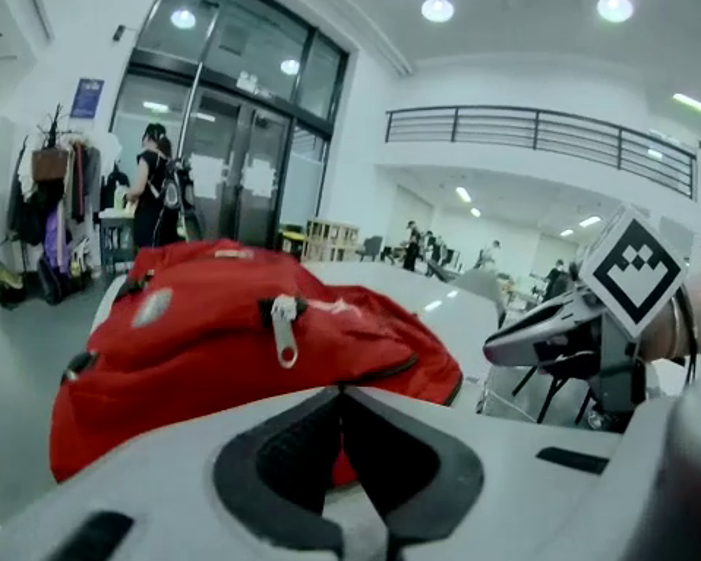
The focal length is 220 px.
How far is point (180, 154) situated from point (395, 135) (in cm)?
409.7

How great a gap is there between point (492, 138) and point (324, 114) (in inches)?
121.83

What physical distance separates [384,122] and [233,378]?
5553 mm

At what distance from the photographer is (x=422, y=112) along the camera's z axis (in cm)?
387.9

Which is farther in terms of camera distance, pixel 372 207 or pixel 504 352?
pixel 372 207

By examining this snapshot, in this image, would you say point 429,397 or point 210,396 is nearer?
point 210,396

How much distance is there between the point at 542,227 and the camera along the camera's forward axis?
4.185m

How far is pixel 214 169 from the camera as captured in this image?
252.6 cm

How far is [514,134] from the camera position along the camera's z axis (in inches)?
116.46

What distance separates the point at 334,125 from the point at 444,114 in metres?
2.183

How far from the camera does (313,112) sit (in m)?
3.377

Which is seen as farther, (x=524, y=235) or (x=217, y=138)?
(x=524, y=235)

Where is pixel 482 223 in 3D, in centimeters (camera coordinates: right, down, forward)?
(328.8, -141.7, 502.6)

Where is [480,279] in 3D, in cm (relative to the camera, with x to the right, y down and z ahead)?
(92.5, -1.0, 145.9)

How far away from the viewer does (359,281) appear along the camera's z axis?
72.5 centimetres

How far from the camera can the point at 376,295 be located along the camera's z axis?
1.535ft

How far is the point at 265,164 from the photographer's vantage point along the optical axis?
3097 mm

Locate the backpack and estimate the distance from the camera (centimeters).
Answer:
[237, 333], 11.0 centimeters
